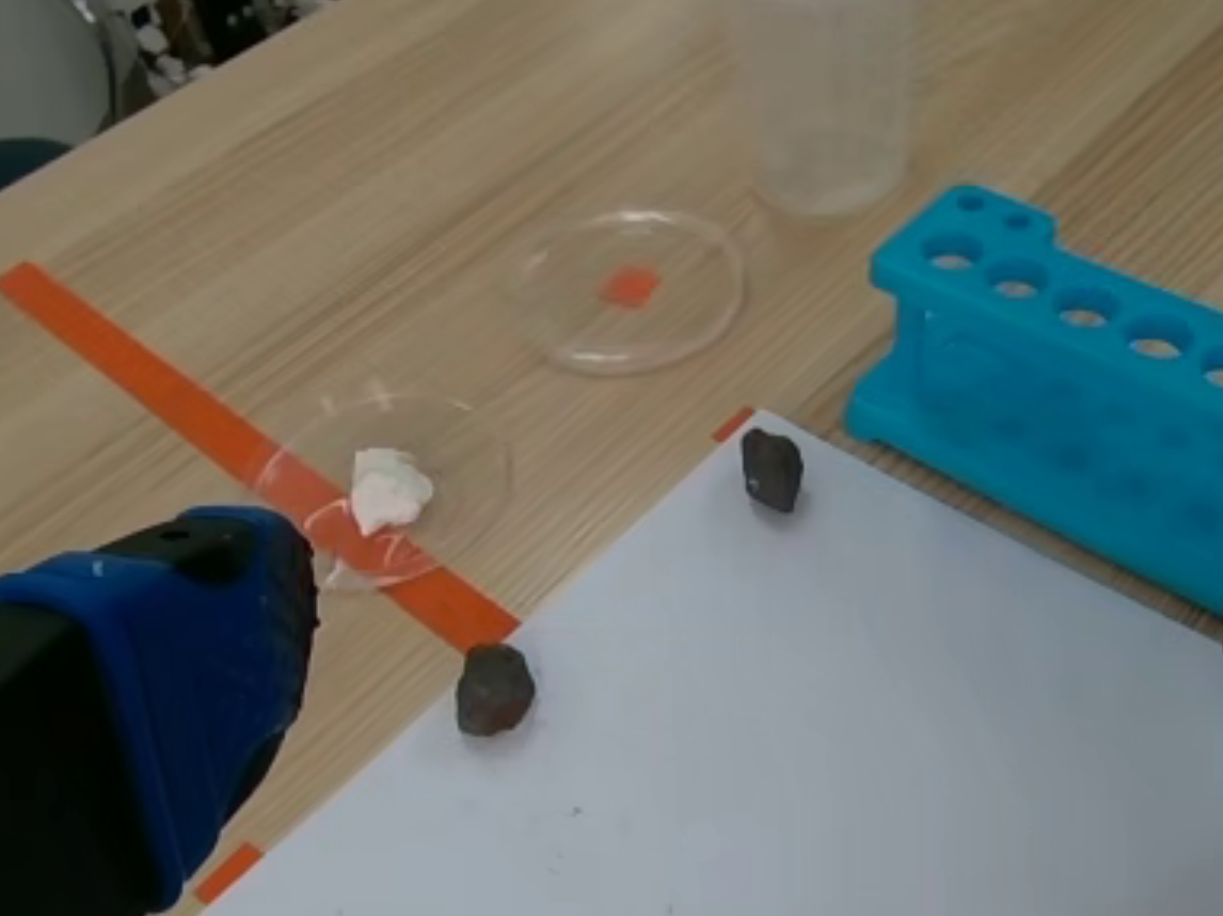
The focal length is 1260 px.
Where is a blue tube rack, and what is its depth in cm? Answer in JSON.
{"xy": [1131, 417], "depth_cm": 35.9}
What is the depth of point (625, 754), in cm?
36.2
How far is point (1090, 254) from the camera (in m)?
0.48
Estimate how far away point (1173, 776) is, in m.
0.34
